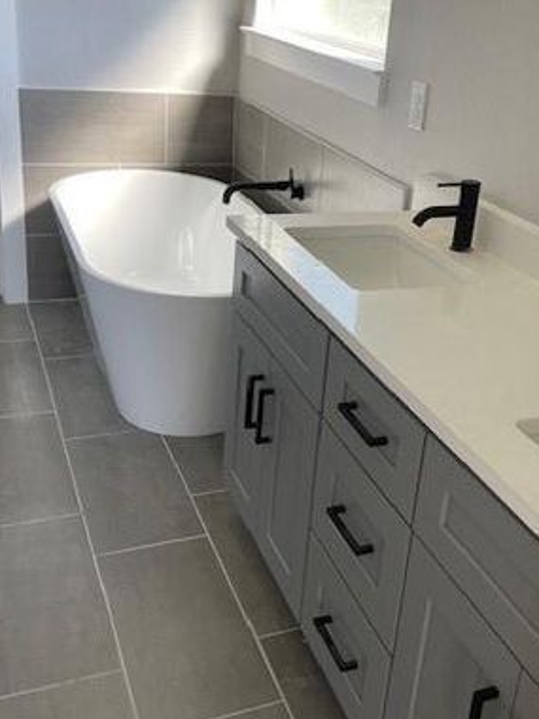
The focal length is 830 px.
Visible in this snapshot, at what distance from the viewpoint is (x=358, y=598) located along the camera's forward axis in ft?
4.98

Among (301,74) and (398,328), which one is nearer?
(398,328)

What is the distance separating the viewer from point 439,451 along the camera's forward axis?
1179 millimetres

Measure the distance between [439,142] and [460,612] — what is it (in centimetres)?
131

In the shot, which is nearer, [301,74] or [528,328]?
[528,328]

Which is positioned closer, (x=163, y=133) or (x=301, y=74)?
(x=301, y=74)

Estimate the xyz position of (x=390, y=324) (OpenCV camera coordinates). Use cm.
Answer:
(21, -6, 147)

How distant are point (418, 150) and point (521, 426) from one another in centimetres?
122

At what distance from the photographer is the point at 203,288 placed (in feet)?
11.3

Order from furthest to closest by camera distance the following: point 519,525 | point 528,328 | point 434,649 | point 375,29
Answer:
point 375,29, point 528,328, point 434,649, point 519,525

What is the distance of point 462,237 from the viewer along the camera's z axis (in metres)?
1.87

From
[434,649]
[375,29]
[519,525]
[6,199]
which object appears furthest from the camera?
[6,199]

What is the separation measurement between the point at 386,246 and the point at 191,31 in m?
1.93

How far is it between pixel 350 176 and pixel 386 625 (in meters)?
1.53

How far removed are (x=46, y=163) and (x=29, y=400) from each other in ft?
3.69

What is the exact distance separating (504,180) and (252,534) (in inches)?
41.2

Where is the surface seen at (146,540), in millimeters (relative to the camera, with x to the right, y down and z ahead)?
(-320, 471, 2233)

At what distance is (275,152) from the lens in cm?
318

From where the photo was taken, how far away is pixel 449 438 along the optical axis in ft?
3.74

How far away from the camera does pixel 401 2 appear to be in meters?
2.19

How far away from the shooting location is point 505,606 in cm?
105

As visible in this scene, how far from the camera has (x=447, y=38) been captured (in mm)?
2008

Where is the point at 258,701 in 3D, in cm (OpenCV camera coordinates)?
(-2, 71, 178)
